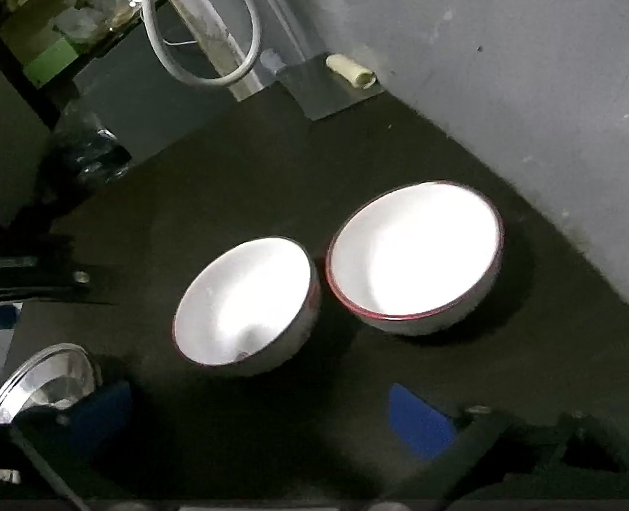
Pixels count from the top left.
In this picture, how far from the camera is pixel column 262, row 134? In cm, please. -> The range from the camera to pixel column 262, row 134 is 44.7 cm.
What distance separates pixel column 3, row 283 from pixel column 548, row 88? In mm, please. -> The real-world distance between pixel column 3, row 283 and pixel column 548, row 88 is approximately 232 mm.
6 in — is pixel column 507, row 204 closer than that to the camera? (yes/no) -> no
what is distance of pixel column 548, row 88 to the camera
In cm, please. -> The estimated depth of pixel column 548, row 88 from the camera is 16.2 cm.
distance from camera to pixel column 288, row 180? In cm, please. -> In camera coordinates, pixel column 288, row 180 has a depth of 36.0 cm.
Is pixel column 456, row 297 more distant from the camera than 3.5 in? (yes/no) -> yes
